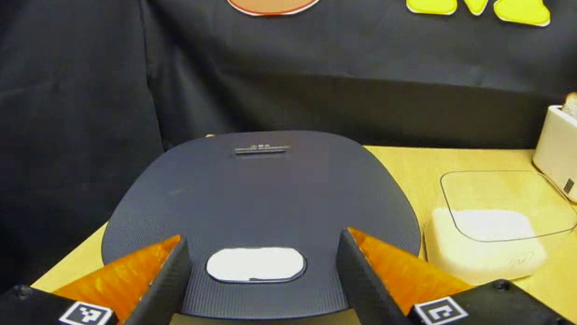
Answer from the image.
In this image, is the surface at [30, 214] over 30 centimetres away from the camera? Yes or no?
yes
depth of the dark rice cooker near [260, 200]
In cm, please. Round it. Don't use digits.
twenty centimetres
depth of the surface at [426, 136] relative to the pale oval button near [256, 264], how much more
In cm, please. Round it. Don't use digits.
forty-nine centimetres
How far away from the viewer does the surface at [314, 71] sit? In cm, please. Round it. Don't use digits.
sixty-two centimetres
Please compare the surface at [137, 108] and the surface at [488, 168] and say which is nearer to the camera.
the surface at [488, 168]
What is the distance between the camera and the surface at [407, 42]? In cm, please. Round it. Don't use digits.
fifty-three centimetres
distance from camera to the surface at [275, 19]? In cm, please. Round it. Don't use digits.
sixty centimetres
